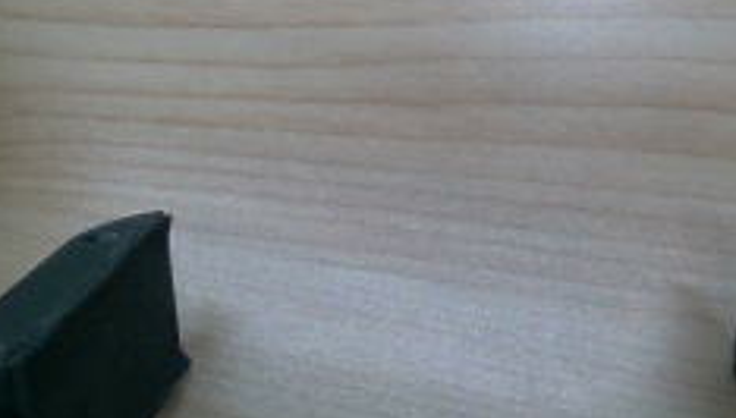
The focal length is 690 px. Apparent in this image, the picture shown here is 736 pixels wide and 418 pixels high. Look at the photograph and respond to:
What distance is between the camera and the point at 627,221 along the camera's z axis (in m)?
0.11

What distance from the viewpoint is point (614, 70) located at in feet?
0.41

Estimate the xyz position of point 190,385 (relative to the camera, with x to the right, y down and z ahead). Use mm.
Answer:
(-26, 26, 101)

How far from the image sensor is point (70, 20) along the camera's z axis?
0.14 meters

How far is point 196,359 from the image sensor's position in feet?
0.34

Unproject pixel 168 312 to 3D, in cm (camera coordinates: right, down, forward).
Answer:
(-2.7, 1.4, 9.3)

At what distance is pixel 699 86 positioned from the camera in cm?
12.3

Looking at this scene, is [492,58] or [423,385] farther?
[492,58]

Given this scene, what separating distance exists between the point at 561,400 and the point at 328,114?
6.2 cm

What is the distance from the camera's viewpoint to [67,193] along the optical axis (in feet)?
0.39

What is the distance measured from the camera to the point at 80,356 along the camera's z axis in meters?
0.07

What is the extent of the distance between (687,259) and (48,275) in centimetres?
9.1

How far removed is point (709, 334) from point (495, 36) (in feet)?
0.22

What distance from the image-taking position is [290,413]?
99 millimetres

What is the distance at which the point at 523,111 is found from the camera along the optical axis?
0.12 m

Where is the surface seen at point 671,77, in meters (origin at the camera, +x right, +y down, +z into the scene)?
(0.057, -0.025, 0.124)

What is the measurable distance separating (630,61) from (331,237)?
0.215 ft

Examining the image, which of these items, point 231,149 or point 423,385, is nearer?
point 423,385

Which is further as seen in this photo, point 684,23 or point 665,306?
point 684,23

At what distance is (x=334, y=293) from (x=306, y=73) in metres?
0.04
